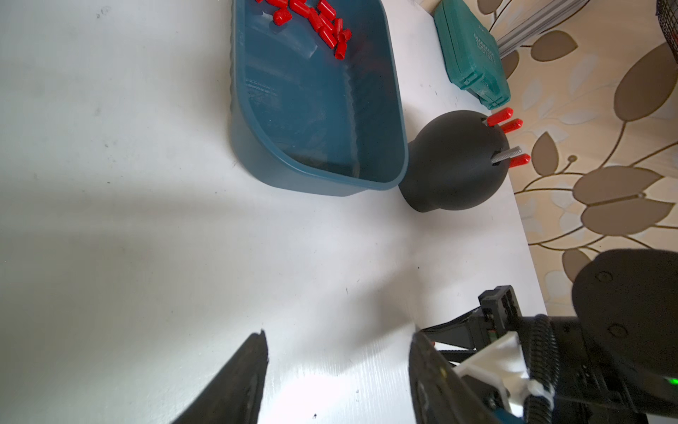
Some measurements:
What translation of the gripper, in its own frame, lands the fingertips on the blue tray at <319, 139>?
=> 0.021 meters to the left; 0.038 meters up; 0.198 meters forward
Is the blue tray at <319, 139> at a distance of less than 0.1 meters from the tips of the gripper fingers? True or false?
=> False
